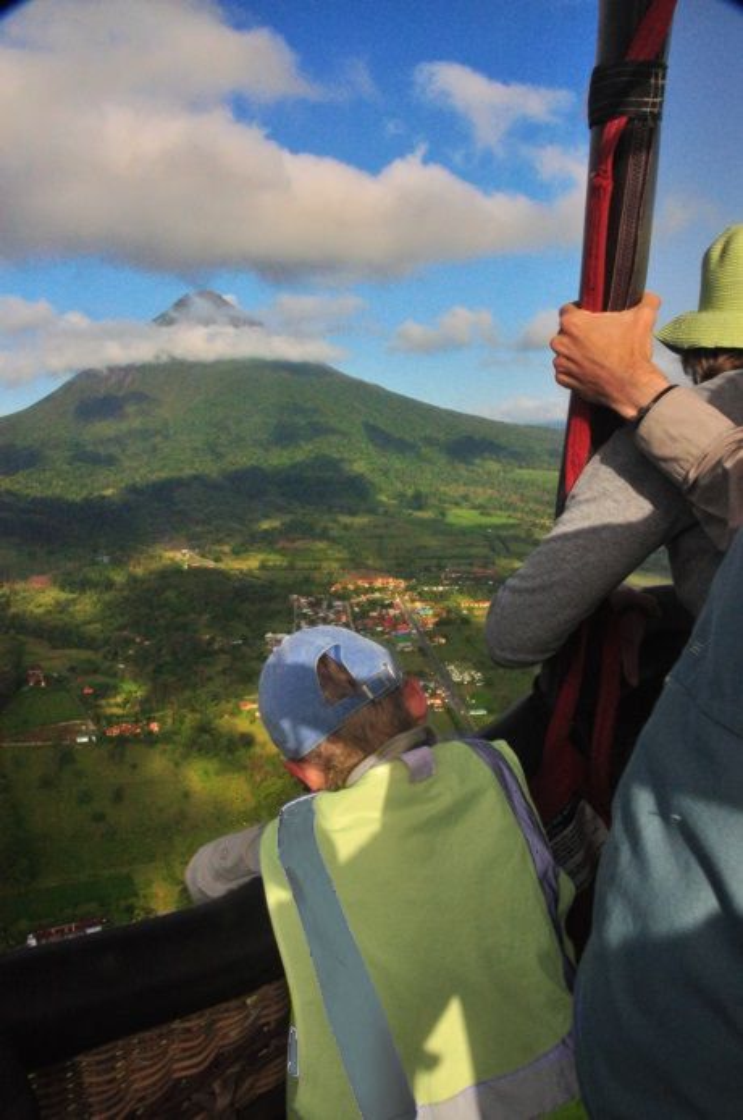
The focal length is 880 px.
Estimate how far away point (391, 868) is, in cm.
103.4
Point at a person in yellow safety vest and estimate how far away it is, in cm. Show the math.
Location: (407, 902)
Endpoints: (325, 626), (475, 1115)
Size in pixels = sqrt((475 - 325)^2 + (1115 - 626)^2) = 511 px
True size: about 60.5 cm
Depth = focal length * true size / size in pixels = 880 * 60.5 / 511 = 104.2 cm
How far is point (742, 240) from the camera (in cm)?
121.0
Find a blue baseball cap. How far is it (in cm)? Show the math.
Location: (304, 689)
Endpoints: (265, 724), (377, 644)
Size in pixels = sqrt((377 - 265)^2 + (724 - 644)^2) = 138 px
True size: about 19.6 cm
Depth = focal length * true size / size in pixels = 880 * 19.6 / 138 = 125.0 cm
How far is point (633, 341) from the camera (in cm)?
117.2
